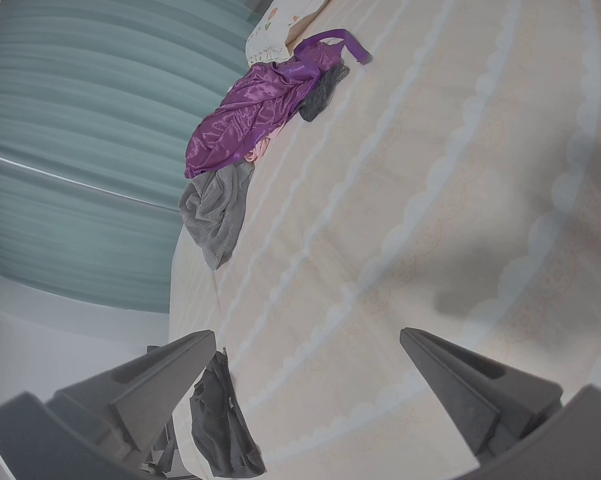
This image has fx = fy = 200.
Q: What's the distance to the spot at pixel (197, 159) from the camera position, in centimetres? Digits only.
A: 37.4
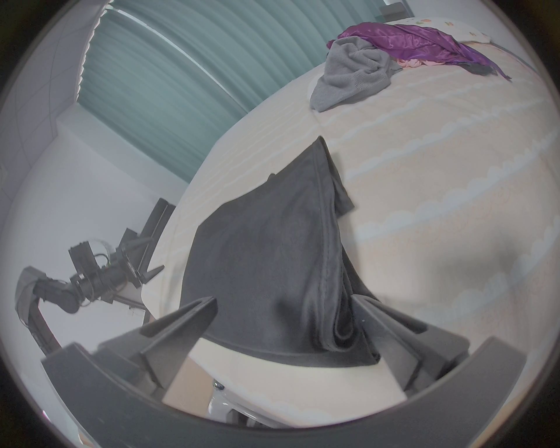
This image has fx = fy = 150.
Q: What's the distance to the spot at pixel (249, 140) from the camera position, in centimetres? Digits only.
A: 48.9
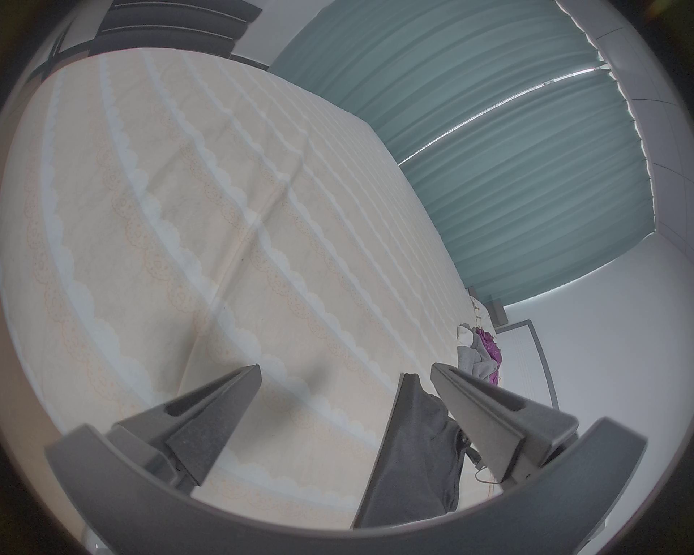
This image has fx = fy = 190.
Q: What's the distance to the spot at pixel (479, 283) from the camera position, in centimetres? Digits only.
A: 161.3
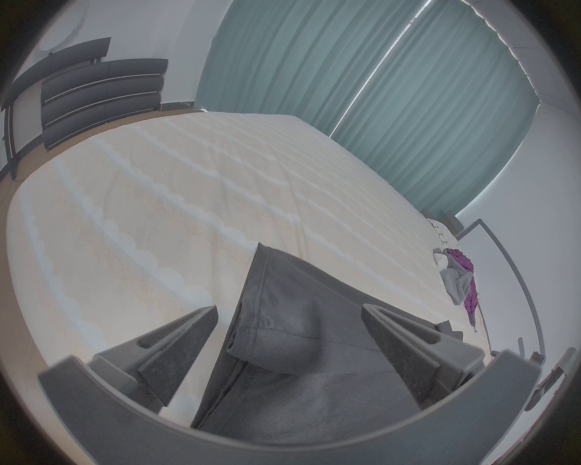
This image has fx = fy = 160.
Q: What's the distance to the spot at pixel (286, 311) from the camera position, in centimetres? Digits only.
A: 12.3
